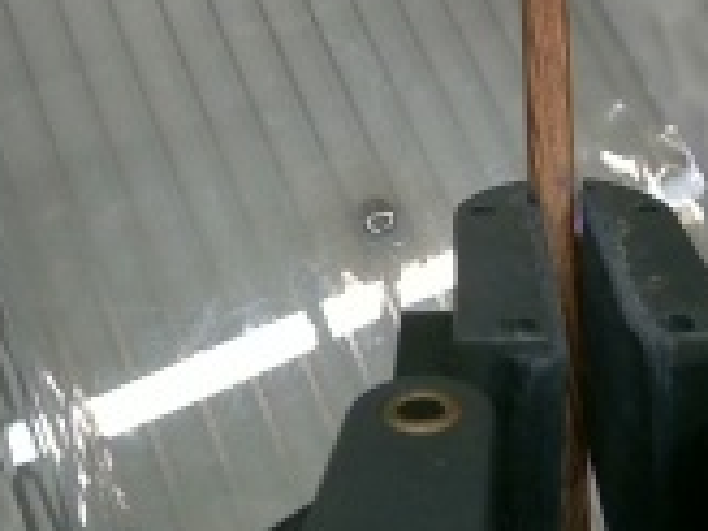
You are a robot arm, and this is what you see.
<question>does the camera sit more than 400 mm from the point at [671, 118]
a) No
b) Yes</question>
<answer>a) No</answer>
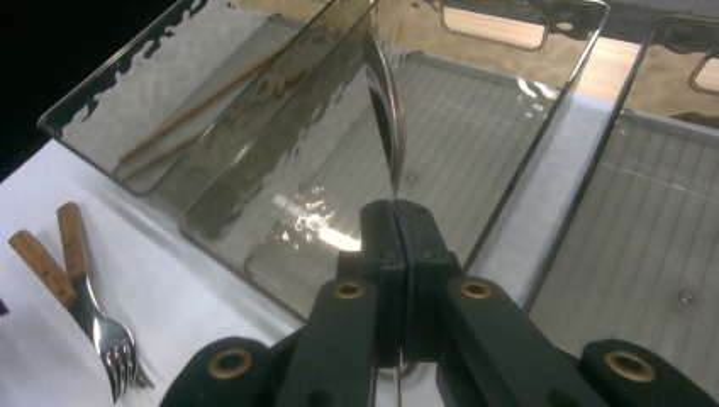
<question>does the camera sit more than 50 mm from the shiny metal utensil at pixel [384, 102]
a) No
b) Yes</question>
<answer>b) Yes</answer>
